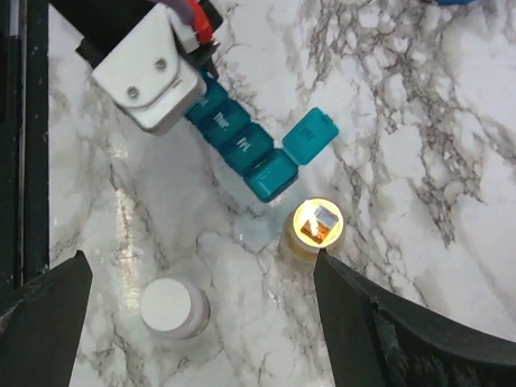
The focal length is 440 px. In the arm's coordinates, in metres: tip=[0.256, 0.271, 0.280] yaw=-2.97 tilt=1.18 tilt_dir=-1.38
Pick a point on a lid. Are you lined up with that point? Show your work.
Lid: pixel (311, 136)
Going straight down, the gripper lands at: (229, 321)
Gap right in the image ≈ 0.071 m
Gap up in the image ≈ 0.137 m
Image right, in the arm's axes = (cos(yaw), sin(yaw)) = (cos(-2.97), sin(-2.97)) = (-0.985, -0.171)
Image up, in the arm's axes = (-sin(yaw), cos(yaw)) = (0.171, -0.985)
Move = gap right × image right + gap up × image up = 0.071 × (-0.985, -0.171) + 0.137 × (0.171, -0.985) = (-0.047, -0.147) m
Goal = tip + move = (0.256, 0.271) + (-0.047, -0.147) = (0.209, 0.124) m
Length of the move = √((-0.047)² + (-0.147)²) = 0.154 m
Lined up (within 0.02 m)? 0.154 ≥ 0.02, so no
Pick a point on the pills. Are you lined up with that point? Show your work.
Pills: pixel (316, 224)
Going straight down, the gripper lands at: (229, 321)
Gap right in the image ≈ 0.068 m
Gap up in the image ≈ 0.060 m
Image right, in the arm's axes = (cos(yaw), sin(yaw)) = (cos(-2.97), sin(-2.97)) = (-0.985, -0.171)
Image up, in the arm's axes = (-sin(yaw), cos(yaw)) = (0.171, -0.985)
Move = gap right × image right + gap up × image up = 0.068 × (-0.985, -0.171) + 0.060 × (0.171, -0.985) = (-0.057, -0.071) m
Goal = tip + move = (0.256, 0.271) + (-0.057, -0.071) = (0.199, 0.200) m
Length of the move = √((-0.057)² + (-0.071)²) = 0.091 m
Lined up (within 0.02 m)? 0.091 ≥ 0.02, so no
